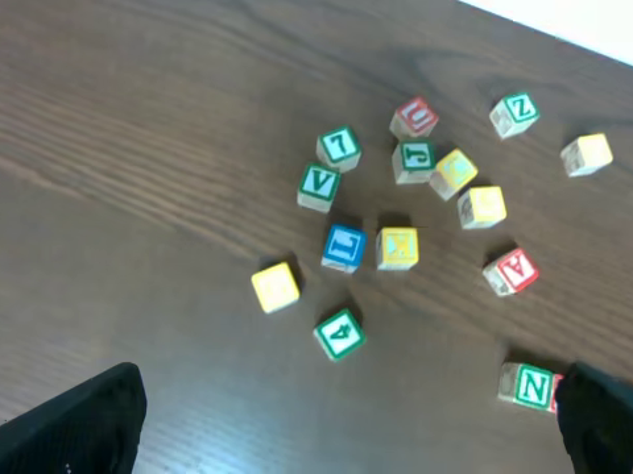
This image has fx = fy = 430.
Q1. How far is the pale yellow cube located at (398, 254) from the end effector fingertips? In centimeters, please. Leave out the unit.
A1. 26.8

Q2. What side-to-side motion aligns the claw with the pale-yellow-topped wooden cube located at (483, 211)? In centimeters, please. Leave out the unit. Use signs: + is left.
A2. -12.0

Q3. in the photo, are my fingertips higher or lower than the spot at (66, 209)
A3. lower

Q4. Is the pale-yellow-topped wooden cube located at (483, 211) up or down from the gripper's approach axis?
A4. down

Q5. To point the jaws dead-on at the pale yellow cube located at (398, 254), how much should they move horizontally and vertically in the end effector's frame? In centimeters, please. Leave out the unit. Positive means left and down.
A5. (-4.3, 9.9)

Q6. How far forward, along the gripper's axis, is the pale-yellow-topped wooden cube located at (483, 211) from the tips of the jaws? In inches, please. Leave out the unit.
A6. 11.0

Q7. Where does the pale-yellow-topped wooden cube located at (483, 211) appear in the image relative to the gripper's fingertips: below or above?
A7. above

